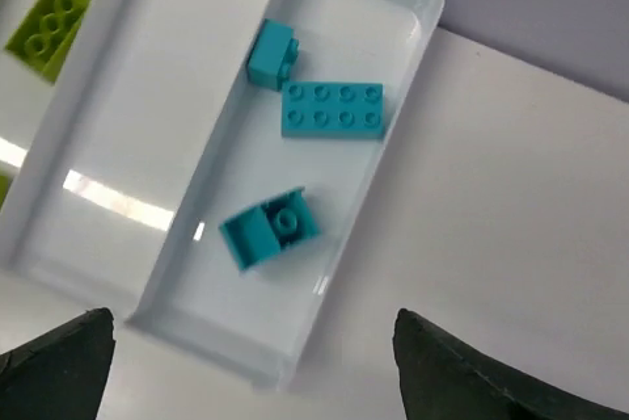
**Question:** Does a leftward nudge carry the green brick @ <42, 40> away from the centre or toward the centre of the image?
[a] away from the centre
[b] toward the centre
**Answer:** [a]

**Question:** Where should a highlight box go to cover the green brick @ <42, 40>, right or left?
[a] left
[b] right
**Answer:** [a]

